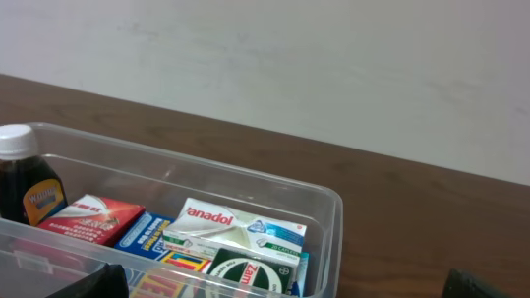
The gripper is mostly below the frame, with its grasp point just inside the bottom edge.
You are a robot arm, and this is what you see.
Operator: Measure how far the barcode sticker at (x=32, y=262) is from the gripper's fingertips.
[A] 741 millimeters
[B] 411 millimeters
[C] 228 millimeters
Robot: C
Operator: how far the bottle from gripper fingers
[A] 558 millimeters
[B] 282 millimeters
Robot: B
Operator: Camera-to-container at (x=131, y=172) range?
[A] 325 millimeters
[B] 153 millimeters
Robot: A
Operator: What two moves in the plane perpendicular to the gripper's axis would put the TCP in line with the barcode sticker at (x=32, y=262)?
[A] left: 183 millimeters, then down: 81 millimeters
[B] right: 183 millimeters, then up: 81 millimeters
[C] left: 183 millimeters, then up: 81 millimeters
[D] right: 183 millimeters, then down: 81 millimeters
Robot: A
